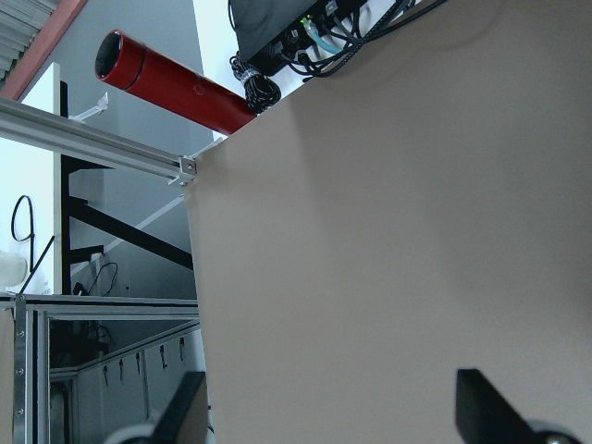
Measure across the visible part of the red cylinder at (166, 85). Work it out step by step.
Physical span ≈ 20.2 cm
Opposite edges: (99, 49), (240, 126)
Apparent span = √((240 − 99)² + (126 − 49)²) = 161 px
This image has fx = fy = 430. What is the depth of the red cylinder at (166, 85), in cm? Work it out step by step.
Depth = focal length × physical span / apparent span = 430 × 20.2 / 161 = 54.0 cm
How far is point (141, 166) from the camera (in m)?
0.603
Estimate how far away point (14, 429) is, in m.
0.792
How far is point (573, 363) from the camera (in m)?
0.298
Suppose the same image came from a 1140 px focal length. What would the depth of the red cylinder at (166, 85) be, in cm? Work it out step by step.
Depth = focal length × physical span / apparent span = 1140 × 20.2 / 161 = 143.0 cm
